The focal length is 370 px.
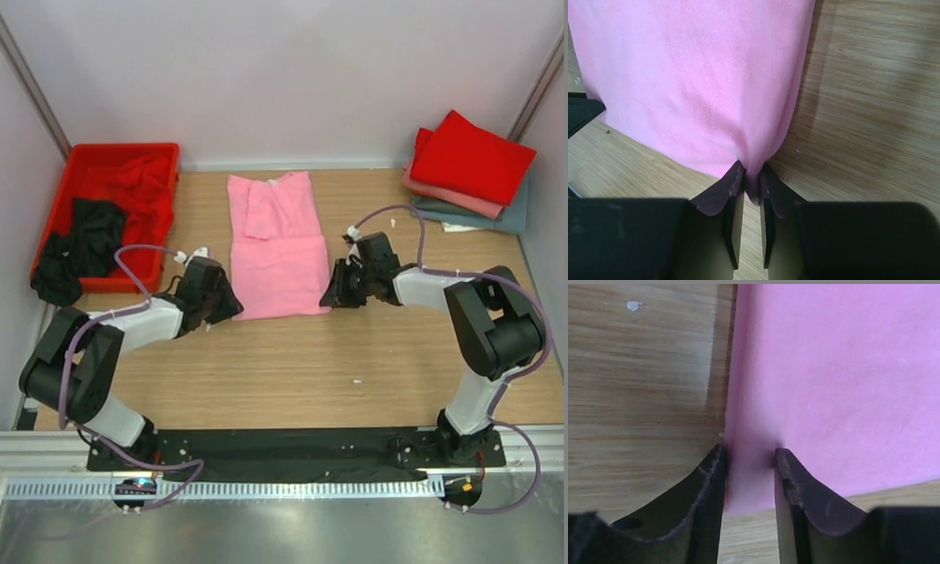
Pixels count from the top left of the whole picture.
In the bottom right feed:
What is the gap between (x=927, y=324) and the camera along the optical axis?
0.163 metres

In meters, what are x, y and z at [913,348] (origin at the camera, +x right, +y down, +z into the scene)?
(0.072, -0.034, 0.164)

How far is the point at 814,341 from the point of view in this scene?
0.145 meters

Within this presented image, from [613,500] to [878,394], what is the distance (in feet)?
0.384

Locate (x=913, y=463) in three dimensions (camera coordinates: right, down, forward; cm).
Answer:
(7.8, 1.9, 17.9)

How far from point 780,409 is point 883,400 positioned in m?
0.051

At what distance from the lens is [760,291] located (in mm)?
130

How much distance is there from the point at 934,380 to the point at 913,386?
0.49 inches

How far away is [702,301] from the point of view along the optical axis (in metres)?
0.131

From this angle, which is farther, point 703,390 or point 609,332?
point 703,390

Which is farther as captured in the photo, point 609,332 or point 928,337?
point 928,337

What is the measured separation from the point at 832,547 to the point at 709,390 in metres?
0.104

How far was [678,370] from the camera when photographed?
0.135m

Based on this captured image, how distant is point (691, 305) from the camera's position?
13.0 centimetres

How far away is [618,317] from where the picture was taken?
12.1cm

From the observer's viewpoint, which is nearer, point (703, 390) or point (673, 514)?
point (673, 514)

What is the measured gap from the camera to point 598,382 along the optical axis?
0.124 m
